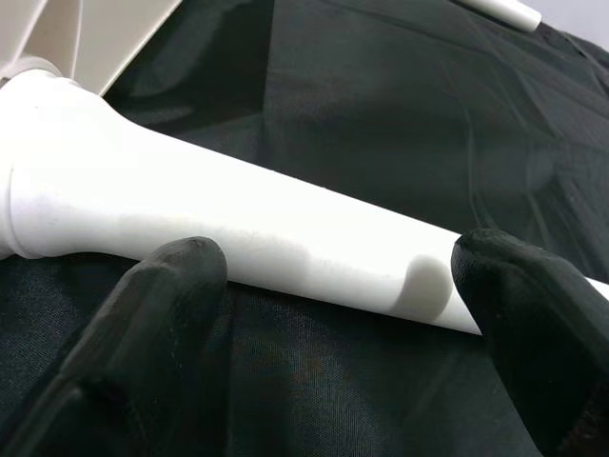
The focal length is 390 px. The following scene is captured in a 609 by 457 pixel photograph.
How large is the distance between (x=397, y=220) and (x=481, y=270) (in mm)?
47

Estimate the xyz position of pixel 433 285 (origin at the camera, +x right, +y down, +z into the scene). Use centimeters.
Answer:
(3.9, 1.8, 12.2)

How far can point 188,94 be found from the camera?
171mm

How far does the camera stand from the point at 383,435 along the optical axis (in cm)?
11.4

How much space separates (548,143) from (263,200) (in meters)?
0.25

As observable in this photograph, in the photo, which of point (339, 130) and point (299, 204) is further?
point (339, 130)

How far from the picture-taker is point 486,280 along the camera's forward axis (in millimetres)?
81

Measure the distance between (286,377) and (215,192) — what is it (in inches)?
2.28

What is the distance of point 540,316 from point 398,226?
0.06 meters

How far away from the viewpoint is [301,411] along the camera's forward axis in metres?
0.11

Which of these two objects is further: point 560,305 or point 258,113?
point 258,113

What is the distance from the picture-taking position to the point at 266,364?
0.12m

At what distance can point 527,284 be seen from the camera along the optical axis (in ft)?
0.23

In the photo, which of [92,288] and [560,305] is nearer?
[560,305]

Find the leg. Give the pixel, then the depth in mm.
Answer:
(239, 239), 108 mm

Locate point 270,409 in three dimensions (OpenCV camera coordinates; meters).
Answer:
(-0.011, 0.051, 0.108)

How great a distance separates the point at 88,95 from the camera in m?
0.10

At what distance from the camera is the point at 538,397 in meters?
0.07
